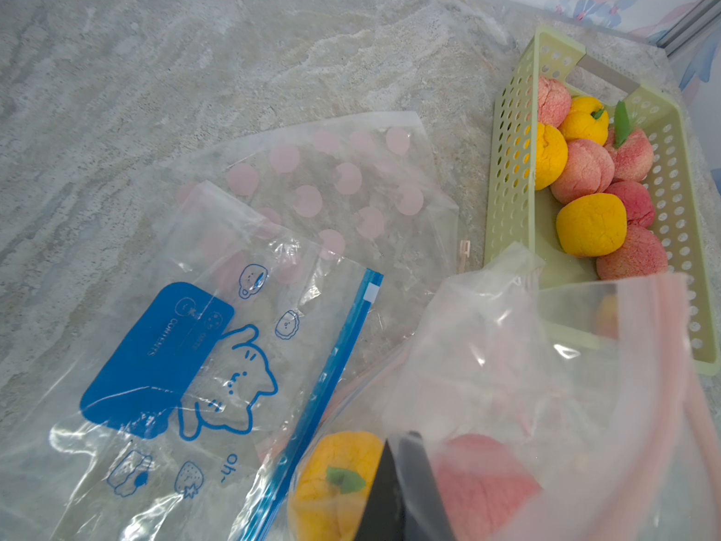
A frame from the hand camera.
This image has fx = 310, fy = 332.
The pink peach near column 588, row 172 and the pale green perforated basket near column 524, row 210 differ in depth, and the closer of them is the pale green perforated basket.
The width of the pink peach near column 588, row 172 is 51 millimetres.
